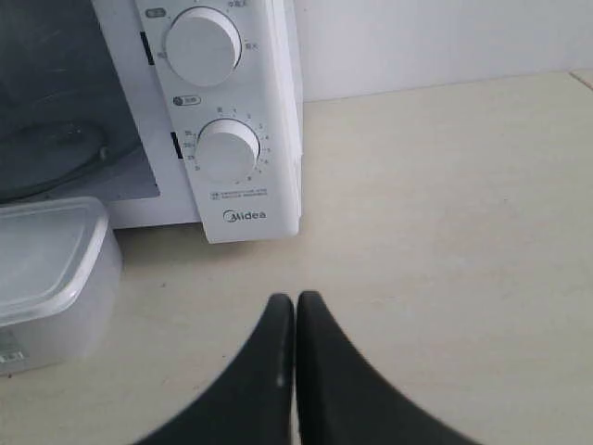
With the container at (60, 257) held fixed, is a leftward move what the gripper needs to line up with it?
yes
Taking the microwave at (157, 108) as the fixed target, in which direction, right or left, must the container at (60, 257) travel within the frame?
right
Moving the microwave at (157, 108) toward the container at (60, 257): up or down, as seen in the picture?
down
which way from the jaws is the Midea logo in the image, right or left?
left
